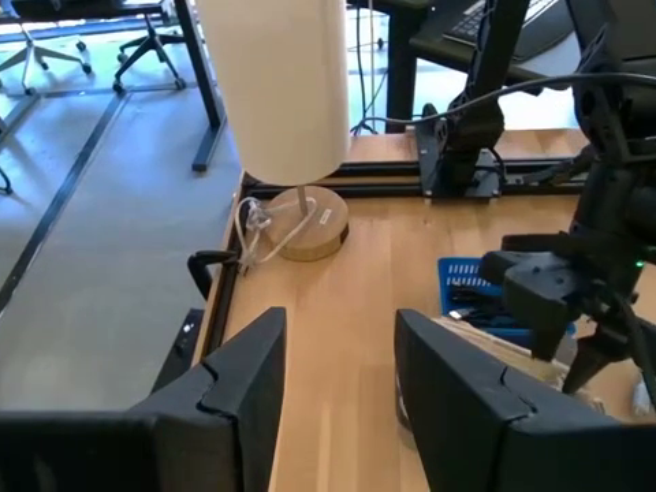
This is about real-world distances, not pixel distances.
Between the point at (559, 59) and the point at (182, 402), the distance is 1.050 m.
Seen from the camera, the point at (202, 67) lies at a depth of 2.247 m.
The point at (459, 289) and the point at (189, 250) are 1.456 m apart.
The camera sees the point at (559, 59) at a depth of 0.908 m.
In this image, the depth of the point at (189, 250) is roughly 1.846 m.
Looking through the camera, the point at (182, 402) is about 0.060 m away.
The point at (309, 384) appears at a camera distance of 0.574 m.
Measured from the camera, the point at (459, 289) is 0.609 m away.
